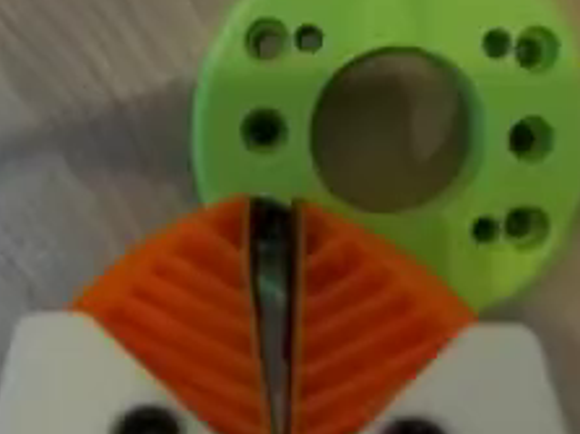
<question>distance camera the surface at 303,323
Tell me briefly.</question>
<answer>17.1 centimeters or so.</answer>
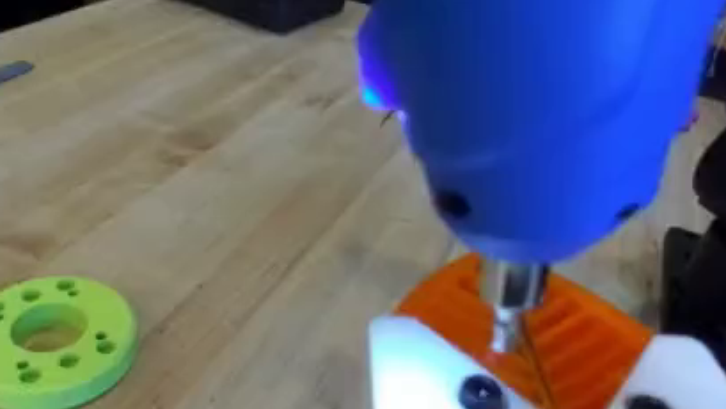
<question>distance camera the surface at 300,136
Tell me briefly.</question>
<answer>60.8 centimeters or so.</answer>
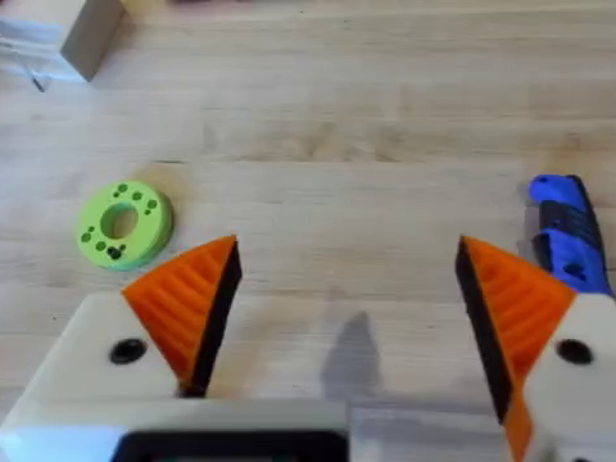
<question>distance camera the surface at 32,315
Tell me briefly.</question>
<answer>46.6 centimeters or so.</answer>
